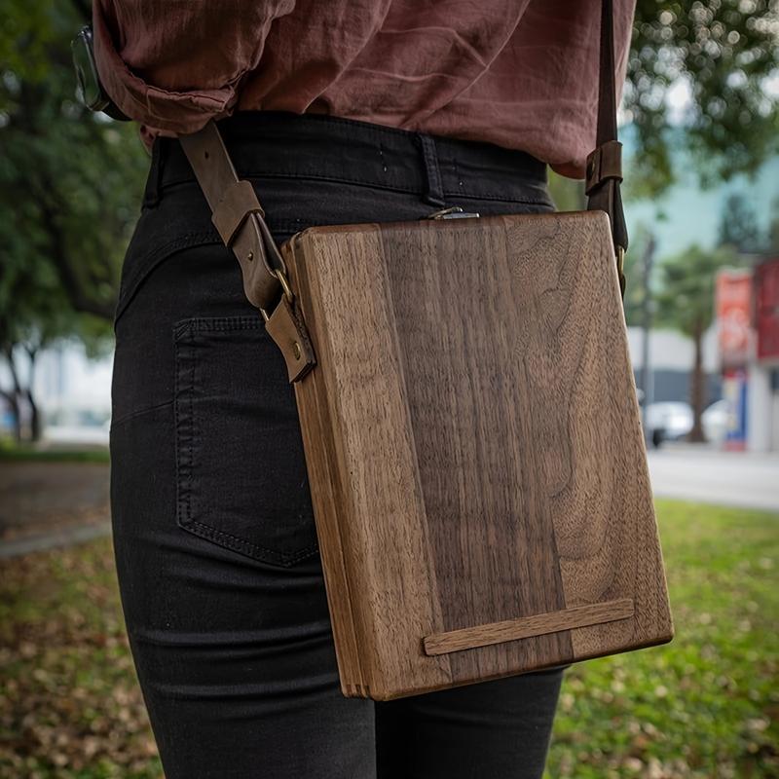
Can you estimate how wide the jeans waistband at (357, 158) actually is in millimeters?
40 mm

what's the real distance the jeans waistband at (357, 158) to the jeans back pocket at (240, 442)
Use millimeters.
198 mm

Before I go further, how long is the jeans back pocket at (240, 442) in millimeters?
155 mm

